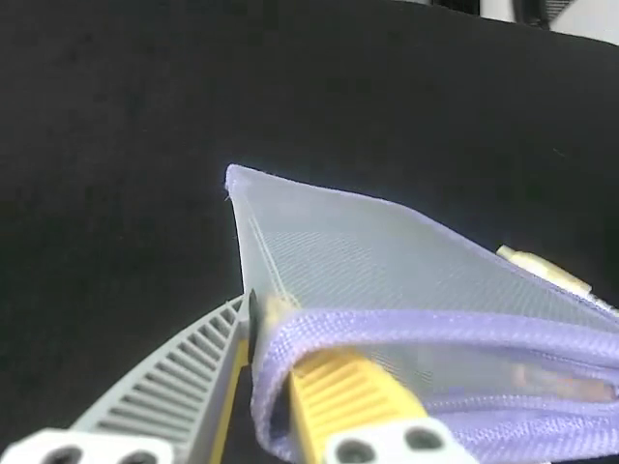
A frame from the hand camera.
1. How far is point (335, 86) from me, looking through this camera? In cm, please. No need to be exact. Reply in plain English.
From the viewpoint of this photo, point (335, 86) is 39 cm away.
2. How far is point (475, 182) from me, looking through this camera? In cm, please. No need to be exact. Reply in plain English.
From the viewpoint of this photo, point (475, 182) is 38 cm away.
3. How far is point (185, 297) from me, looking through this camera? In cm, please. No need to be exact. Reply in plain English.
From the viewpoint of this photo, point (185, 297) is 31 cm away.
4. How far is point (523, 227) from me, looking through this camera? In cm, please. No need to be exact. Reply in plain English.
From the viewpoint of this photo, point (523, 227) is 38 cm away.
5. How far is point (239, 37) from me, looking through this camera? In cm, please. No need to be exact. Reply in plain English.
From the viewpoint of this photo, point (239, 37) is 40 cm away.
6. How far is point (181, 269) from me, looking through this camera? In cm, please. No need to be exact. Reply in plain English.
From the viewpoint of this photo, point (181, 269) is 32 cm away.
